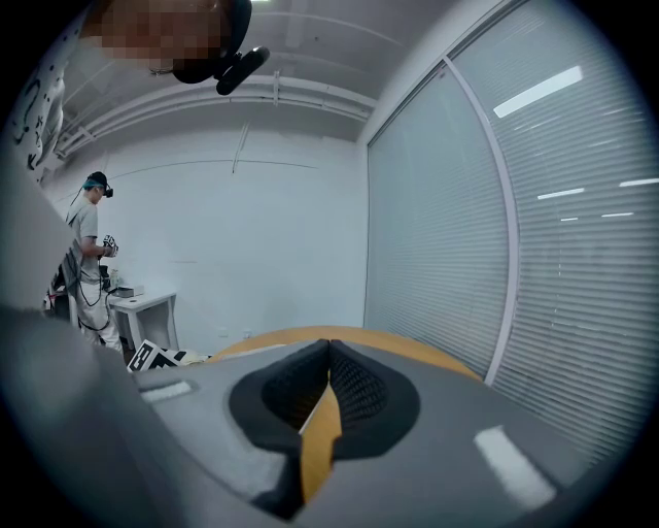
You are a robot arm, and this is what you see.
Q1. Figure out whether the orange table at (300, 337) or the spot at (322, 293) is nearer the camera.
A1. orange table at (300, 337)

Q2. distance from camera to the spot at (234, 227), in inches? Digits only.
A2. 53.1

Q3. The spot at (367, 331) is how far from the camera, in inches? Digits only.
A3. 33.7

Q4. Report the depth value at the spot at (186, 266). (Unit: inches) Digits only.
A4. 47.9

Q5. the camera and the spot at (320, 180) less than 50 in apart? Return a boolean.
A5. False

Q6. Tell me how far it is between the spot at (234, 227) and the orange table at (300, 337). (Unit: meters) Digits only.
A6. 1.233

